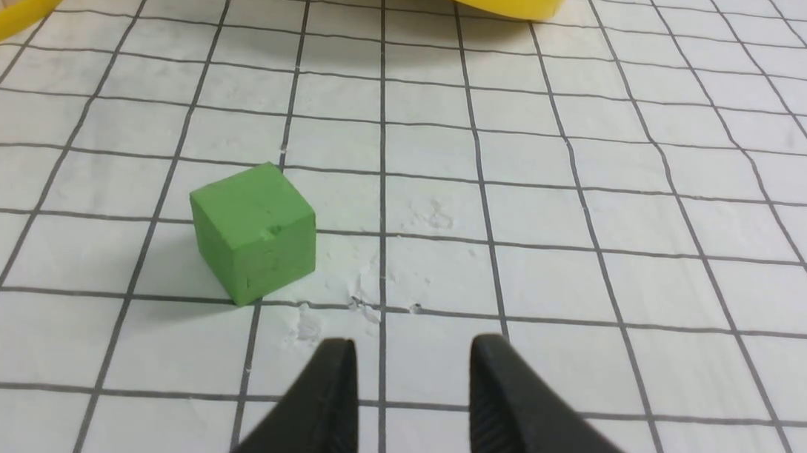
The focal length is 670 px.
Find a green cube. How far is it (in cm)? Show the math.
Position in the image: (254, 216)
Edges: (230, 177), (283, 285)
Apparent size = √((283 − 230)² + (285 − 177)²) = 120 px
Physical size ≈ 4.6 cm
Depth = focal length × physical size ÷ apparent size = 670 × 4.6 ÷ 120 = 25.7 cm
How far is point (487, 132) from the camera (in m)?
0.35
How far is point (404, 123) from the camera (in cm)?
34.6
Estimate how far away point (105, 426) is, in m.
0.22
